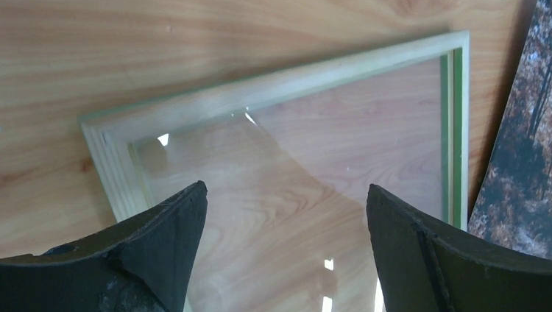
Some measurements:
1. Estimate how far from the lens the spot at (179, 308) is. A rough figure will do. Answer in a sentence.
The camera is separated from the spot at (179, 308) by 12 cm.
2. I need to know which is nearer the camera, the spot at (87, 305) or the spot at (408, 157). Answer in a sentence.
When the spot at (87, 305) and the spot at (408, 157) are compared by distance to the camera, the closer is the spot at (87, 305).
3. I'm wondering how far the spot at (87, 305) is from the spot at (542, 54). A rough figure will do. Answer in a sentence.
Measured in 3D, the distance from the spot at (542, 54) to the spot at (87, 305) is 53 cm.
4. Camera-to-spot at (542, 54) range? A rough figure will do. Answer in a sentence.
By my estimate, the spot at (542, 54) is 40 cm from the camera.
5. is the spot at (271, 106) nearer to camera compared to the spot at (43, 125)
no
